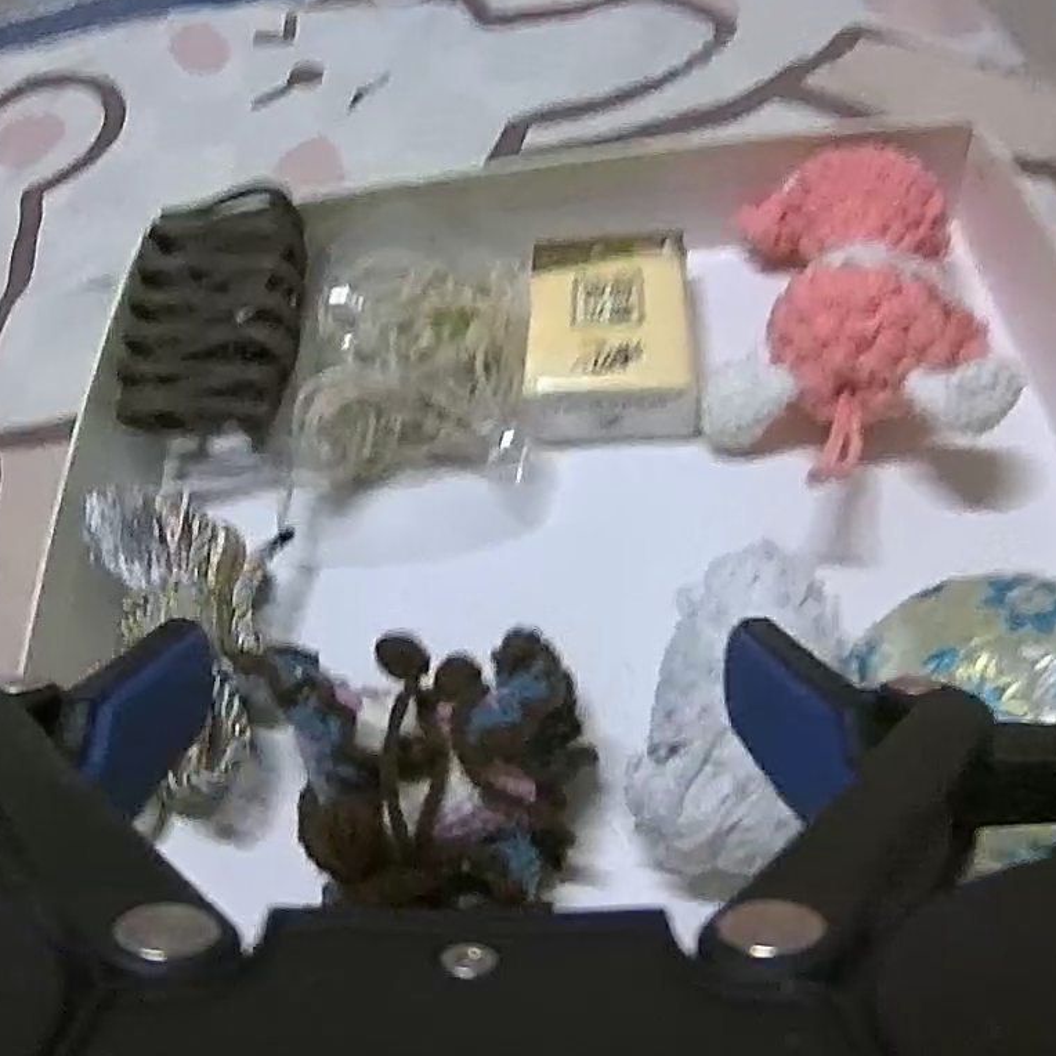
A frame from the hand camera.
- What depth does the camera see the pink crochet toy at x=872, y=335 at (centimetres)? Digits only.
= 28.7
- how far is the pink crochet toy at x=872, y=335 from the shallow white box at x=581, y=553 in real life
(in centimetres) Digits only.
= 10.9
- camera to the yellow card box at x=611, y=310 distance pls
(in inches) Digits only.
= 13.1
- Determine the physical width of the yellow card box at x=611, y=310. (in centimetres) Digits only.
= 5.2
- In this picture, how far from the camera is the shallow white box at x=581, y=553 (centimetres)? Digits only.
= 30.7
